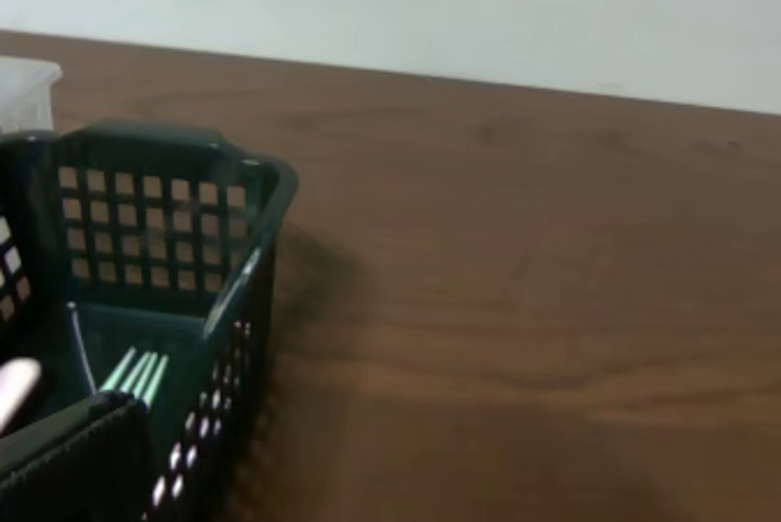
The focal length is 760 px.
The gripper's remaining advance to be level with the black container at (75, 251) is 8.4 in.
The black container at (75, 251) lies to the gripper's left.
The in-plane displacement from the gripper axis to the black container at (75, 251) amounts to 7.4 in to the left and 3.6 in down.
